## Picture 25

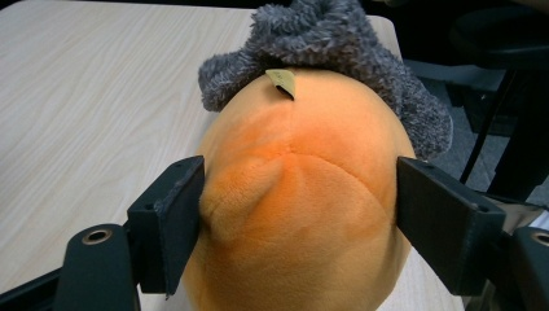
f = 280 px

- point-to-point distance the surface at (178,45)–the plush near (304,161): 34.0 centimeters.
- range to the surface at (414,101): 15.9 centimeters.
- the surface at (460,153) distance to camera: 107.7 centimeters.
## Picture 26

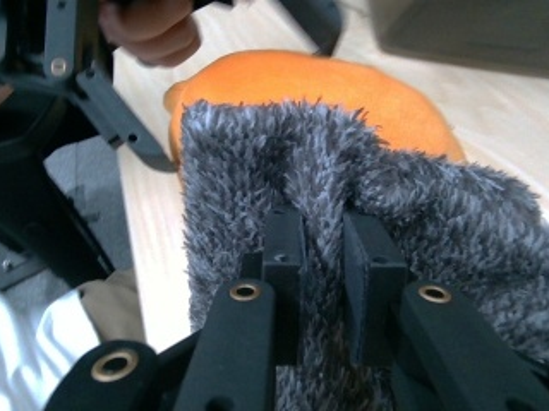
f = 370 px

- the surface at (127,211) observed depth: 27.6 centimeters.
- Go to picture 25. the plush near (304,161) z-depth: 7.5 centimeters.
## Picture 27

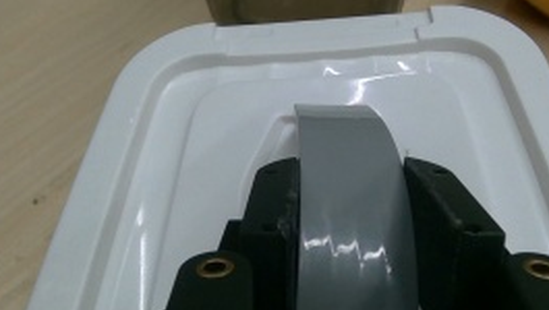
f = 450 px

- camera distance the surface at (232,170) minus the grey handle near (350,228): 8.0 centimeters.
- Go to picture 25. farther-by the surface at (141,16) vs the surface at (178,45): 6.1 centimeters.
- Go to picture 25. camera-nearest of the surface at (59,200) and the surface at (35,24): The surface at (59,200).
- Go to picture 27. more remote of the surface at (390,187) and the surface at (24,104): The surface at (24,104).
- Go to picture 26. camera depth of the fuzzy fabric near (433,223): 8.3 centimeters.
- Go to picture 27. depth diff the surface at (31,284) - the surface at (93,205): 5.8 centimeters.
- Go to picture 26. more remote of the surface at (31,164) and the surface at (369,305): The surface at (31,164).
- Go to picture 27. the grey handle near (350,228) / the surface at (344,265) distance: 0.8 centimeters.
